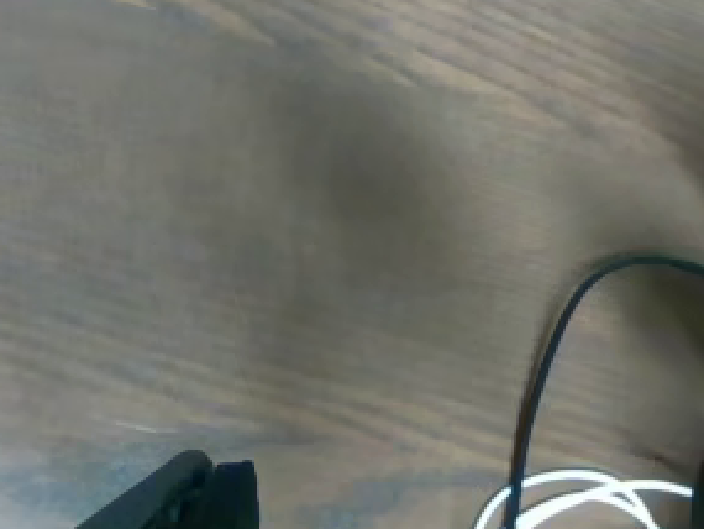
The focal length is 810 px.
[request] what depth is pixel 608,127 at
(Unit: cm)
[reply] 42.5 cm
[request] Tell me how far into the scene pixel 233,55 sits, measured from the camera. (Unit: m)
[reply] 0.402 m
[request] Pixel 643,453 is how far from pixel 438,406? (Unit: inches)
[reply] 4.0 in
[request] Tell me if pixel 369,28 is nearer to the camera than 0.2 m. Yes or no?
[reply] no
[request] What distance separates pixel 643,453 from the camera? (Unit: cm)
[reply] 37.1 cm
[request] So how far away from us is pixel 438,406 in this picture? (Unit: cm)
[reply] 36.3 cm
